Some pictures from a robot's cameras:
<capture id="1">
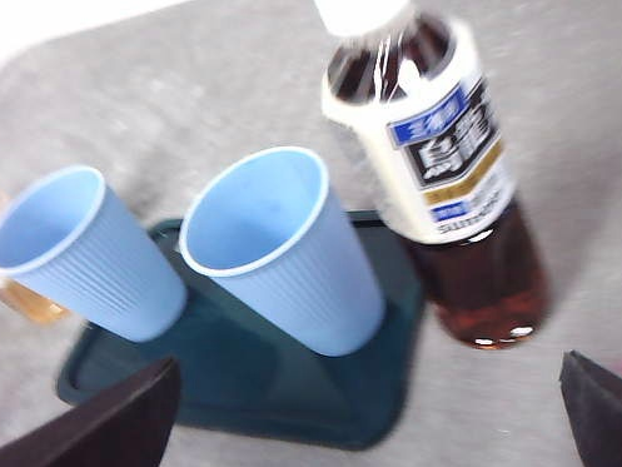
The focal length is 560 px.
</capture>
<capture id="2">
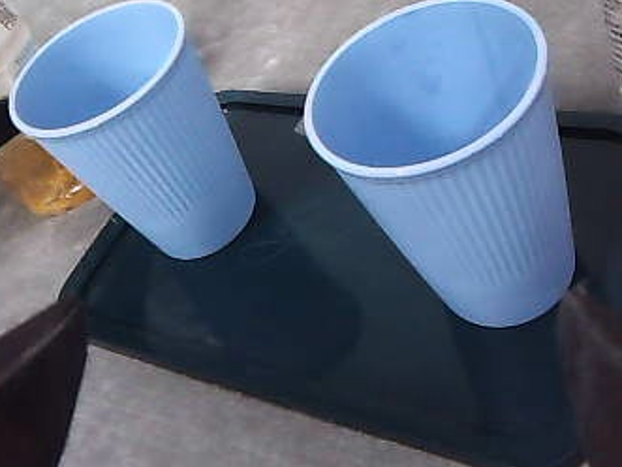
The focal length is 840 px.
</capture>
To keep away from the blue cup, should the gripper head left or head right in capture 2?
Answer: Left
